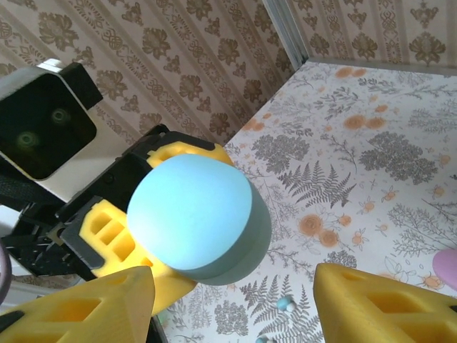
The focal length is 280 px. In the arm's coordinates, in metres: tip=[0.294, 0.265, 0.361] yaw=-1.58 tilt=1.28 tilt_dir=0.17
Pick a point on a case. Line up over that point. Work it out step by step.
Case: at (193, 214)
Going straight down, the gripper lands at: (234, 277)
Error right in the image ~ -0.003 m
Error up in the image ~ 0.014 m
Image right, in the arm's axes = (cos(yaw), sin(yaw)) = (cos(-1.58), sin(-1.58)) = (-0.009, -1.000)
Image up, in the arm's axes = (-sin(yaw), cos(yaw)) = (1.000, -0.009)
Move = error right * image right + error up * image up = -0.003 * (-0.009, -1.000) + 0.014 * (1.000, -0.009) = (0.014, 0.003) m
Target = tip + move = (0.294, 0.265) + (0.014, 0.003) = (0.308, 0.268) m
Length of the move = sqrt(0.014**2 + 0.003**2) = 0.014 m
Lined up before moving (within 0.02 m)? 0.014 < 0.02, so yes
